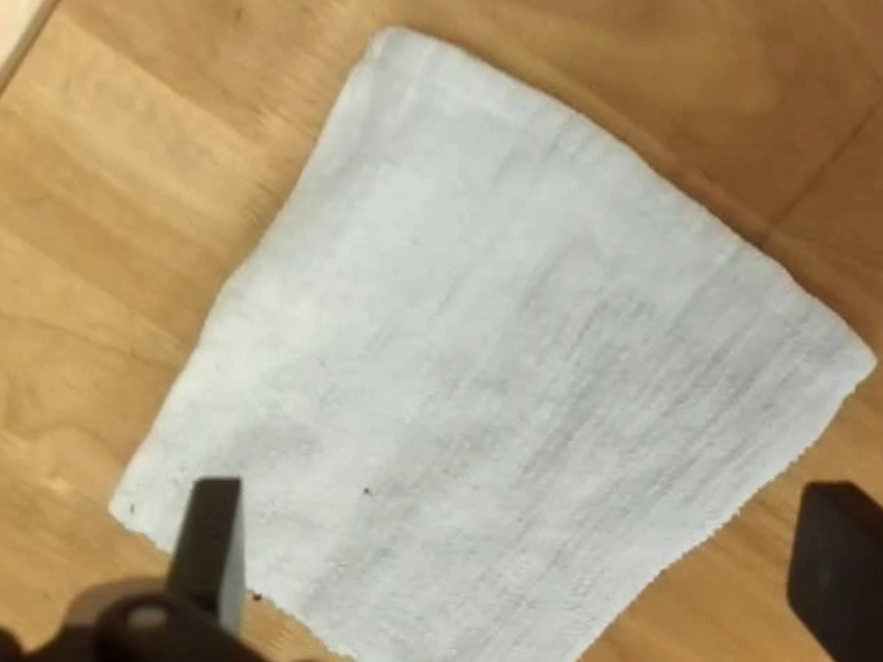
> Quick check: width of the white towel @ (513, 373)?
204mm
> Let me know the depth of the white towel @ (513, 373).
379mm
